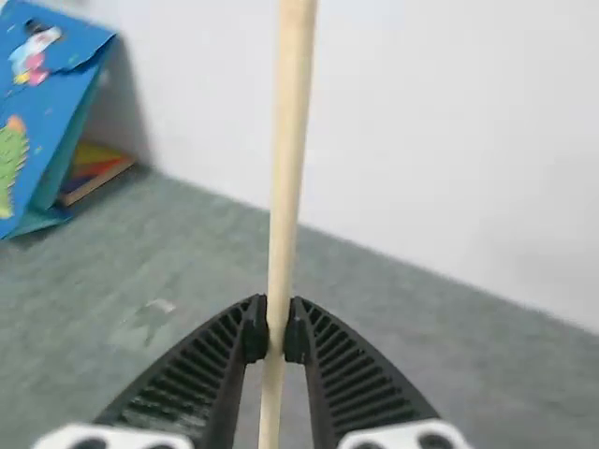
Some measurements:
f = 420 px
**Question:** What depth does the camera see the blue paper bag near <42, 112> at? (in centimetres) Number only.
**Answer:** 47.5

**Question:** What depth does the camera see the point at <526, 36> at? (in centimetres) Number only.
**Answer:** 31.0

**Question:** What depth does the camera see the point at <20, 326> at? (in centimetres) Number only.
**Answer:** 40.1

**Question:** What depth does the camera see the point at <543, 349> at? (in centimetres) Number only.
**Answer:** 39.7

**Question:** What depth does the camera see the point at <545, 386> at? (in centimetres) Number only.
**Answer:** 37.1

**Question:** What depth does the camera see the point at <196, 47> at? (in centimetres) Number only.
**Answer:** 45.9

